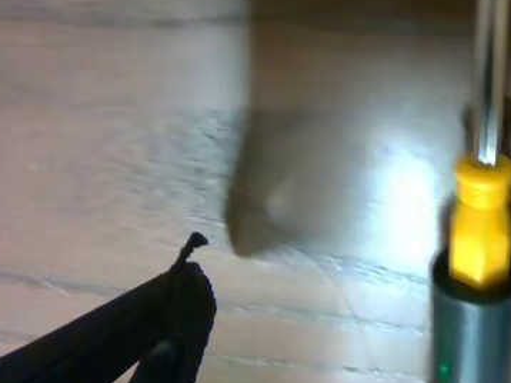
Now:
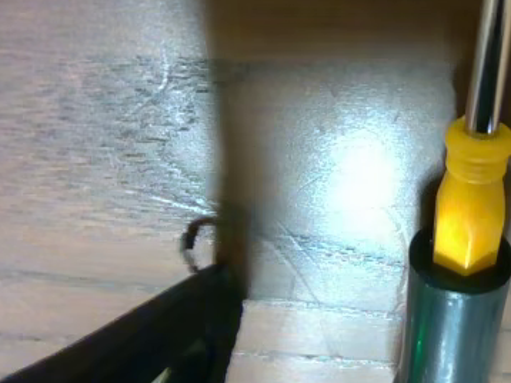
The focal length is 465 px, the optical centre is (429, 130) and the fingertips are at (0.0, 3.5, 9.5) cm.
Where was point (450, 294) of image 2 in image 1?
[465, 305]
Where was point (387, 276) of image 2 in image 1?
[416, 293]
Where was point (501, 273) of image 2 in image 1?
out of view
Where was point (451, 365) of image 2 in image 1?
[472, 373]
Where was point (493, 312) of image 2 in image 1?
[507, 322]
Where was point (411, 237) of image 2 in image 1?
[434, 258]
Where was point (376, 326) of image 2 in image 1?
[408, 340]
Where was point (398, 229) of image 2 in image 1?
[424, 250]
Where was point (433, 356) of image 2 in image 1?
[456, 366]
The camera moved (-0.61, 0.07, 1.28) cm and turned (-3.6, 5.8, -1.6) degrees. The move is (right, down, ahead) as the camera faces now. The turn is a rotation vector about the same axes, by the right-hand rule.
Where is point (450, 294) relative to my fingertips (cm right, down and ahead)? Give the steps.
Same point in image 1: (465, 305)
Lens distortion: small
Corrected for the turn = (465, 305) rotated by (3.6, -5.8, 1.6) degrees = (413, 272)
Parallax in x = 413 - 450 = -37 px
Pixels from centre = 413 - 429 = -16 px
Depth = (focal length * move right - pixels from centre * move ahead) / parallax = (465 * (-0.61) - (-16) * 1.28) / (-37) = (-283.65 - (-20.48)) / (-37) = -263.17 / (-37) = 7.1 cm
Right of the camera = (x - centre x) * depth / focal length = (450 - 429) * 7.1 / 465 = 0.3 cm
Down from the camera = (y - centre y) * depth / focal length = (294 - 130) * 7.1 / 465 = 2.5 cm
From the fingertips = (right, down, depth) - fingertips = (0.3, 2.5, 7.1) - (0.0, 3.5, 9.5) = (0.3, -1.0, -2.4) cm
If I closed now, would that point be between the fingertips? no
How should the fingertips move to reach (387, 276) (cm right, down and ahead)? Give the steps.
Same point in image 1: (416, 293)
Lens distortion: small
Corrected for the turn = (416, 293) rotated by (3.6, -5.8, 1.6) degrees = (365, 261)
Parallax in x = 365 - 387 = -22 px
Pixels from centre = 365 - 429 = -64 px
Depth = (focal length * move right - pixels from centre * move ahead) / parallax = (465 * (-0.61) - (-64) * 1.28) / (-22) = (-283.65 - (-81.92)) / (-22) = -201.73 / (-22) = 9.2 cm
Right of the camera = (x - centre x) * depth / focal length = (387 - 429) * 9.2 / 465 = -0.8 cm
Down from the camera = (y - centre y) * depth / focal length = (276 - 130) * 9.2 / 465 = 2.9 cm
From the fingertips = (right, down, depth) - fingertips = (-0.8, 2.9, 9.2) - (0.0, 3.5, 9.5) = (-0.8, -0.6, -0.3) cm
If I closed now, would that point be between the fingertips? yes
